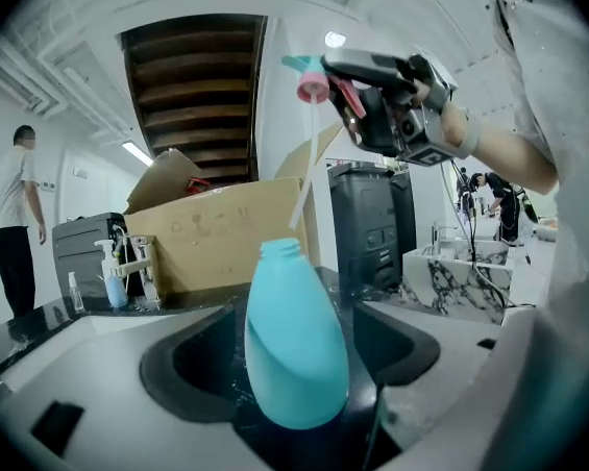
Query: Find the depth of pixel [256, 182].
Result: 388 mm
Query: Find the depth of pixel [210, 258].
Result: 391 mm
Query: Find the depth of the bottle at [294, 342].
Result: 73 mm
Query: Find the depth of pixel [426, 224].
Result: 942 mm
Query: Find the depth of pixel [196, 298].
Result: 349 mm
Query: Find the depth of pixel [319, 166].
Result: 729 mm
